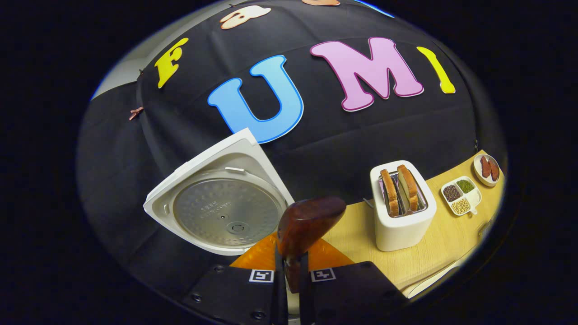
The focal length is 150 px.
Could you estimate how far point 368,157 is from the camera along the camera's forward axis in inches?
17.72

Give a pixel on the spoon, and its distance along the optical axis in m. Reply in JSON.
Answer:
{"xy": [309, 223], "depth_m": 0.066}

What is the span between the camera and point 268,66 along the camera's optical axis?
1.124 ft

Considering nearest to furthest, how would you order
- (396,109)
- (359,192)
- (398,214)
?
(398,214) → (396,109) → (359,192)

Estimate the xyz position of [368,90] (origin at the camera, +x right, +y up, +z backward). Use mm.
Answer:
(247, 271, -351)

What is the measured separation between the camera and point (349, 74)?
33.3cm

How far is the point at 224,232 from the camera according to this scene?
0.222 meters

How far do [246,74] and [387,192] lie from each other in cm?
52.4

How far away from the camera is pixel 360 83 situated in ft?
1.127

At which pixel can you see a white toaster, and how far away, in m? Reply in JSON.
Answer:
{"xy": [402, 212], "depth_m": 0.206}

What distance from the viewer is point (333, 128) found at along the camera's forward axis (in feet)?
1.394

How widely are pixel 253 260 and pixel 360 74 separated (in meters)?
0.525

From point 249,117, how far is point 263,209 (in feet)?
1.130

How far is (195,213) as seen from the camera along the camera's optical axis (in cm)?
18.7

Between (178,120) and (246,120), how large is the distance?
0.309 metres

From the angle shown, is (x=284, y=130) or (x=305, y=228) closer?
(x=305, y=228)

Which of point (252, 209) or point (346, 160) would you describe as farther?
point (346, 160)

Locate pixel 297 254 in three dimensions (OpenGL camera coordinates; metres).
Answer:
(0.005, -0.070, -0.083)

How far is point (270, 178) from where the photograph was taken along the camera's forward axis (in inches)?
7.52
